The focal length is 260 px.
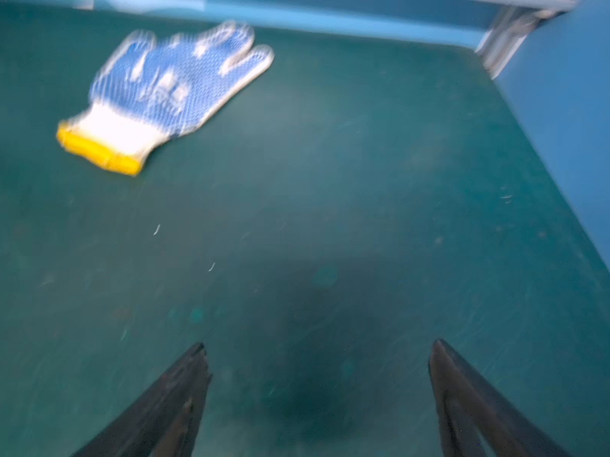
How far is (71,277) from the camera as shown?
17.2cm

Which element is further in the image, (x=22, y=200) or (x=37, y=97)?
(x=37, y=97)

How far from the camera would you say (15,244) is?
0.582 ft

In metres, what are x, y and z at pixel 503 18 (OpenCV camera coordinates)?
(0.272, -0.267, 0.329)

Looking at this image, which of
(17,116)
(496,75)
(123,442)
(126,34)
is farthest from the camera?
(496,75)

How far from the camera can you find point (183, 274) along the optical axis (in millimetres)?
179

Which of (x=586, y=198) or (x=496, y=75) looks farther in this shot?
(x=496, y=75)

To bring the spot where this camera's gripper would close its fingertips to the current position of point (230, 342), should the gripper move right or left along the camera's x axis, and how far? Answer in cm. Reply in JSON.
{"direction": "left", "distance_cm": 4.9}

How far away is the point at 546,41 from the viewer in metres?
0.276

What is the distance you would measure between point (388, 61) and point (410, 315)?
30.1cm

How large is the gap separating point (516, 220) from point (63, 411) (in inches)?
13.55

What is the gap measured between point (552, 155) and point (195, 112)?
1.196ft

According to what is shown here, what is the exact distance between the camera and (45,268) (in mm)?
173

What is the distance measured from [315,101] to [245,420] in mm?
263

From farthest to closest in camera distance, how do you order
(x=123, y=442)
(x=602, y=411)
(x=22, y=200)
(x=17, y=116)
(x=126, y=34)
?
(x=126, y=34), (x=17, y=116), (x=22, y=200), (x=602, y=411), (x=123, y=442)

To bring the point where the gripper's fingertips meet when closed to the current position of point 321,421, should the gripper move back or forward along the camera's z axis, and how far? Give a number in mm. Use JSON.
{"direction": "forward", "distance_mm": 52}

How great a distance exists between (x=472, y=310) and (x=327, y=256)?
11.2 centimetres

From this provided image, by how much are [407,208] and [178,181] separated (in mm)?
195

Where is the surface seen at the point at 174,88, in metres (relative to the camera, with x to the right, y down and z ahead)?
(-0.124, -0.125, 0.242)

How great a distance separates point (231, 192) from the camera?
0.697 feet

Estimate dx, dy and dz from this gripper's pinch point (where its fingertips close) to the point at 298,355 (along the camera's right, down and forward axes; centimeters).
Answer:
(-0.7, 2.7, 6.6)

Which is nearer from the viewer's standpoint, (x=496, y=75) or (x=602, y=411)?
(x=602, y=411)

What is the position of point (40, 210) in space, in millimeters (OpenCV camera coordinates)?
(-190, -13, 190)

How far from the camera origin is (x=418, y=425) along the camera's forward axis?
153 millimetres

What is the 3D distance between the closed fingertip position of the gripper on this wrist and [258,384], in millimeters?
76

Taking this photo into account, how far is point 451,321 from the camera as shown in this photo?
183 mm

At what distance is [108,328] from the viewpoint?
0.161 meters
